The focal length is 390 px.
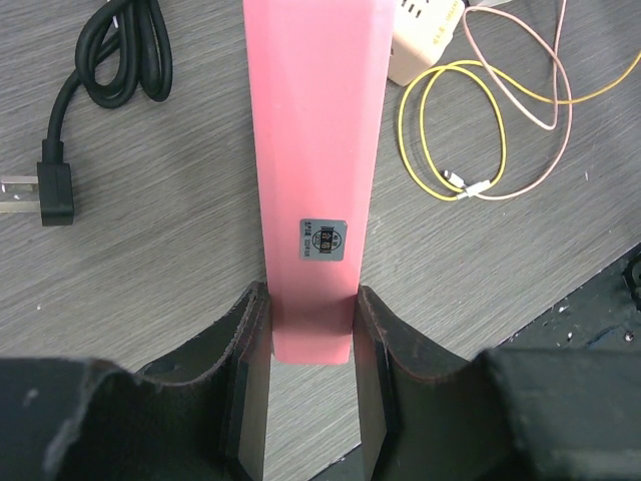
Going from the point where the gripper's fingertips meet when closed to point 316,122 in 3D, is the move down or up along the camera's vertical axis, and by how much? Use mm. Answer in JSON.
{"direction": "up", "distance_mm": 45}

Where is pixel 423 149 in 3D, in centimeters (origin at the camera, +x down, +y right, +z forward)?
(-8.0, 8.8, 33.8)

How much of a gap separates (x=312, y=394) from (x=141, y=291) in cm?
15.2

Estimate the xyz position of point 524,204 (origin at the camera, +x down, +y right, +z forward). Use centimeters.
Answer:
(-3.6, 19.3, 37.2)

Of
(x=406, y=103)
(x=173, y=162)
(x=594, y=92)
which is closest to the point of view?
(x=173, y=162)

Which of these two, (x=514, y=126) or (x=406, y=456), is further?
(x=514, y=126)

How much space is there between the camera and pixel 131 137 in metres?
0.270

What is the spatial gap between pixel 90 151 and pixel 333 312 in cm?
22.1

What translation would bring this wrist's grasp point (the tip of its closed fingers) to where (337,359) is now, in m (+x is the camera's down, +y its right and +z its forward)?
(0.028, 0.010, 0.008)

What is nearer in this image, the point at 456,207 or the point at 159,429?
the point at 159,429

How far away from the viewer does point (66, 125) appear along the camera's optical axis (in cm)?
25.9

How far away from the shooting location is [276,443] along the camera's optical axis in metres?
0.305

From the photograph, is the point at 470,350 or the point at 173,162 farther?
the point at 470,350

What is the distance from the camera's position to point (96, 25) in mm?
242

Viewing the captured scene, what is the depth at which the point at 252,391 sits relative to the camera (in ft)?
0.310

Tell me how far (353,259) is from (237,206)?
0.191m

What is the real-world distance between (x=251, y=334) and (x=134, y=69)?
0.234 meters

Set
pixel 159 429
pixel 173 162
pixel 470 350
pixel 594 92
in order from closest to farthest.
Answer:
pixel 159 429 < pixel 173 162 < pixel 470 350 < pixel 594 92

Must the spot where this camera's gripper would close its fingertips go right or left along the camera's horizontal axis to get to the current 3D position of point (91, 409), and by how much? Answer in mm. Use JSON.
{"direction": "left", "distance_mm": 17}

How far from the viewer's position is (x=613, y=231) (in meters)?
0.408

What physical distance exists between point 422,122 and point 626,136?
0.247 metres

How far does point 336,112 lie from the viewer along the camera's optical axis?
0.087m

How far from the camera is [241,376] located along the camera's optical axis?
0.082 metres

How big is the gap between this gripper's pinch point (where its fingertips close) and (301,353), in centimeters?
2.6

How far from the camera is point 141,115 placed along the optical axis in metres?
0.272

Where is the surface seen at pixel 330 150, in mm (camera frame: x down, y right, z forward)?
(-22, 2, 94)

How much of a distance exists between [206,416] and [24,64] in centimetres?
29.6
